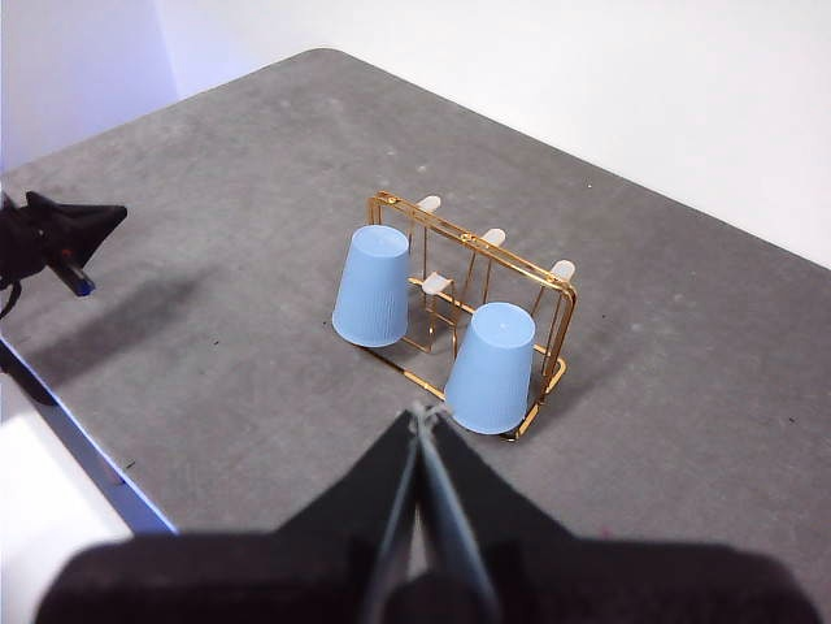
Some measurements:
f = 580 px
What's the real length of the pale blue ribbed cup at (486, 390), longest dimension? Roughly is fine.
0.12 meters
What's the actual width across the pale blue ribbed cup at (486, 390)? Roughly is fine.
0.07 meters
